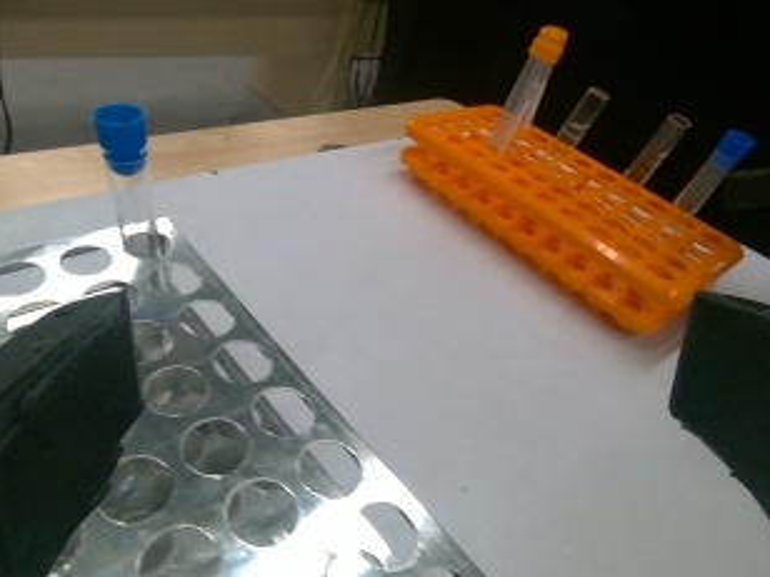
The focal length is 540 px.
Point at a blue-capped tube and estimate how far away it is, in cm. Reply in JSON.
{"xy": [736, 143], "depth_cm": 31.1}
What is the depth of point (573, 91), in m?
1.167
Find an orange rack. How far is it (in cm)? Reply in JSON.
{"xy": [606, 238], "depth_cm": 35.5}
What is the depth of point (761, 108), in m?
0.889
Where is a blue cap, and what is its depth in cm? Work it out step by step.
Position in the image: (116, 118)
Edges: (116, 103), (128, 172)
Size in pixels = sqrt((128 - 116)^2 + (172 - 103)^2) = 70 px
True size ≈ 2.2 cm
Depth = focal length * true size / size in pixels = 540 * 2.2 / 70 = 17.0 cm
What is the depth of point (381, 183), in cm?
44.3
